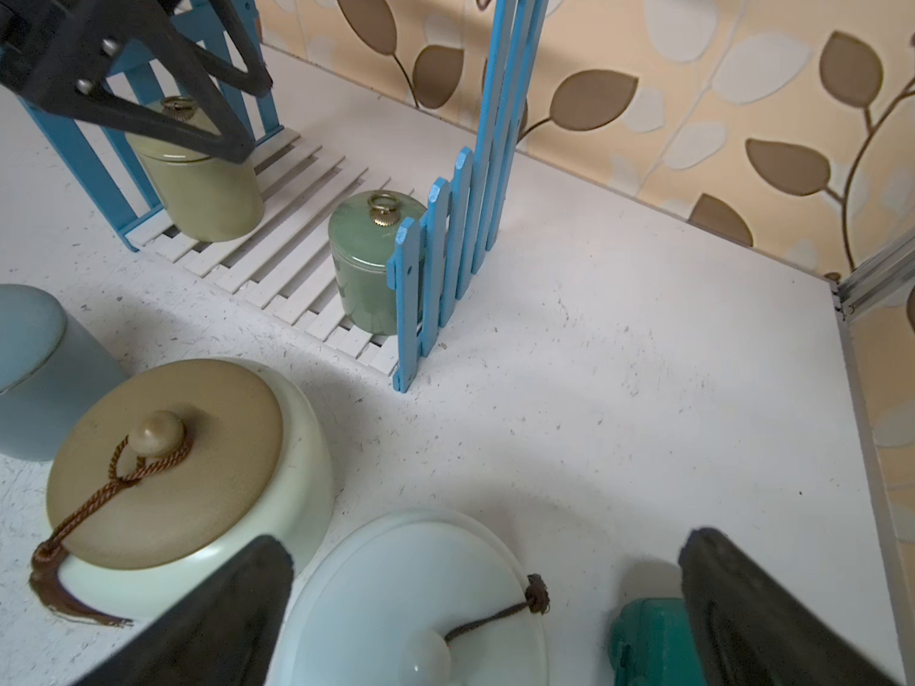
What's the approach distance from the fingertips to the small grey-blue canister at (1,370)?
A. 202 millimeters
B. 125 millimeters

B. 125 millimeters

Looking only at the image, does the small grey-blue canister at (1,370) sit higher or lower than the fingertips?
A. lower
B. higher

B. higher

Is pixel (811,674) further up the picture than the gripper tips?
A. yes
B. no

B. no

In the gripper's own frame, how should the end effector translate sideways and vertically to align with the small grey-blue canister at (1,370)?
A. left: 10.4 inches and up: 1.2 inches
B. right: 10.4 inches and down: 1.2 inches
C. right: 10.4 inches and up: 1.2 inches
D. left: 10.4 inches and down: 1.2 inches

D. left: 10.4 inches and down: 1.2 inches

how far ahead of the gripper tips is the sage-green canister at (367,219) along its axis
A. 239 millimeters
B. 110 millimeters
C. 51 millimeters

A. 239 millimeters

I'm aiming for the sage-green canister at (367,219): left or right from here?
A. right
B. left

B. left

